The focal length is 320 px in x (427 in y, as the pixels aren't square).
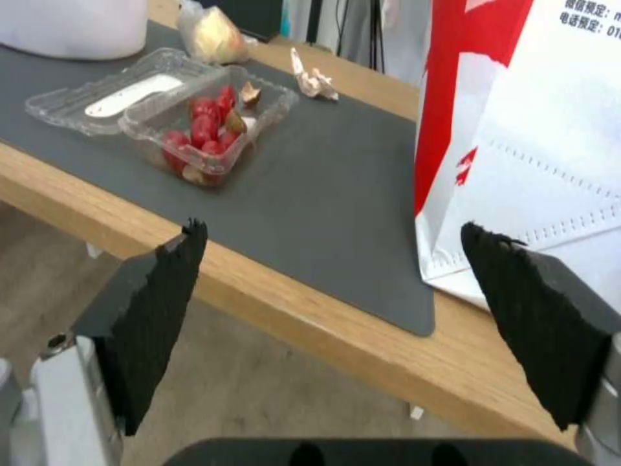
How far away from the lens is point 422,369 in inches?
8.34

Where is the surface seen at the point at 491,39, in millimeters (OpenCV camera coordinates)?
(120, -96, 207)

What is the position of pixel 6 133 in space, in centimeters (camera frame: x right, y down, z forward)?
(-26.8, -6.5, 27.3)

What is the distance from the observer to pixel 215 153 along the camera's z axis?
28.2cm

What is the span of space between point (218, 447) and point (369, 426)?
41.29 inches

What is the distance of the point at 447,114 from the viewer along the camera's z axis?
239 mm

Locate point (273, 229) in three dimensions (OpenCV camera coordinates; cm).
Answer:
(-3.4, -0.2, 27.8)

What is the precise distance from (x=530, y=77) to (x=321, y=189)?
197 millimetres

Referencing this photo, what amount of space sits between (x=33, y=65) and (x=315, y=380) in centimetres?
91.8

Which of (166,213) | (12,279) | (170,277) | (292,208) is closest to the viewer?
(170,277)

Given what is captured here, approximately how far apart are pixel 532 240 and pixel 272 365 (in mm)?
925

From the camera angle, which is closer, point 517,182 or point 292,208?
point 517,182

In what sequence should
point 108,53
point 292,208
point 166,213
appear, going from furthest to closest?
1. point 108,53
2. point 292,208
3. point 166,213

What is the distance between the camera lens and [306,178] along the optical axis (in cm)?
34.9

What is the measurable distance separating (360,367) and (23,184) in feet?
0.927

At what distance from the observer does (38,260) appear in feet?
3.701

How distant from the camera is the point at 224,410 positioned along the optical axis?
35.62 inches

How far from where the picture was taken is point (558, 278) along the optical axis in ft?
0.287

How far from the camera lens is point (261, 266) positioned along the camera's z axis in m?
0.246

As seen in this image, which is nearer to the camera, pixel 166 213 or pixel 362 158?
pixel 166 213

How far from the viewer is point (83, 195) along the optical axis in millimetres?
252

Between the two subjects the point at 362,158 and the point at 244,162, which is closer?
the point at 244,162

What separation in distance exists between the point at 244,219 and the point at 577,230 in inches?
9.83
